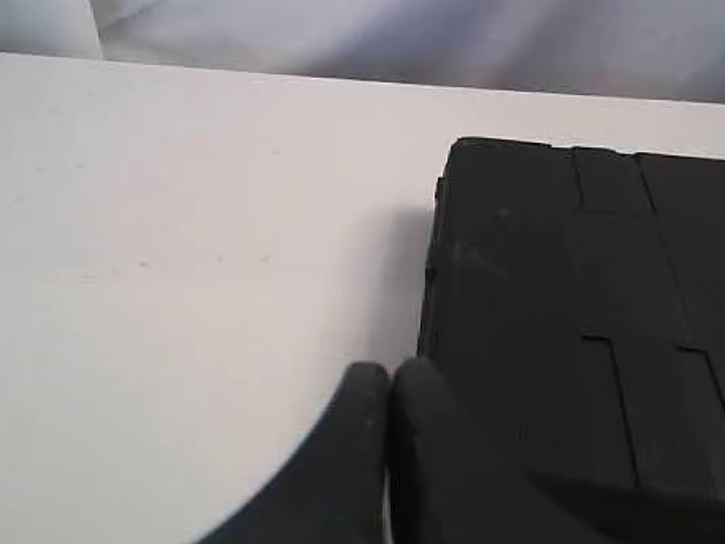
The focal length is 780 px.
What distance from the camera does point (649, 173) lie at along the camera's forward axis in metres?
0.428

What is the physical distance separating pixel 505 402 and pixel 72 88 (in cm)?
50.9

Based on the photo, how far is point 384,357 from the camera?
15.58 inches

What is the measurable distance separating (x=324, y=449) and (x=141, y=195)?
452 millimetres

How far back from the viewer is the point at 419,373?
11.2cm

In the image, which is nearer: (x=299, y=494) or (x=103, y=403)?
(x=299, y=494)

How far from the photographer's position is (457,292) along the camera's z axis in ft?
1.106

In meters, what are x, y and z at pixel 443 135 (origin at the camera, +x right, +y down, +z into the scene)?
(0.063, -0.106, 0.602)

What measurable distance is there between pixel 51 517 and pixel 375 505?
11.00 inches

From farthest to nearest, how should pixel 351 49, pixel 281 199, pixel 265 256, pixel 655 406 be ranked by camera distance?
pixel 351 49, pixel 281 199, pixel 265 256, pixel 655 406

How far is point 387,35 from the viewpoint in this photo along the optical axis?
84.8 cm

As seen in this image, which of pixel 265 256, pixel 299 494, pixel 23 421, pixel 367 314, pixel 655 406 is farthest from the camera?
pixel 265 256

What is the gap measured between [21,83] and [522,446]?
0.555m

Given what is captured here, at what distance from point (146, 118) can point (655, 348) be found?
0.437 metres

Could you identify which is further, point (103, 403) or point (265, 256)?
point (265, 256)

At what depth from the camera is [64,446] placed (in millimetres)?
346

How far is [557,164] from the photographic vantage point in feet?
1.429

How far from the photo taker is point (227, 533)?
7.1 centimetres

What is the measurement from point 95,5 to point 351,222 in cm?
51.0

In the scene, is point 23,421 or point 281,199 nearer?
point 23,421

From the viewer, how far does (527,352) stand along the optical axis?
1.005 ft

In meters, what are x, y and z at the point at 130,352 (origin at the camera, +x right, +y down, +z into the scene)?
(-0.115, 0.040, 0.394)

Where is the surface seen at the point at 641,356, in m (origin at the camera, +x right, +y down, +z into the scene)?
(0.110, 0.033, 0.307)
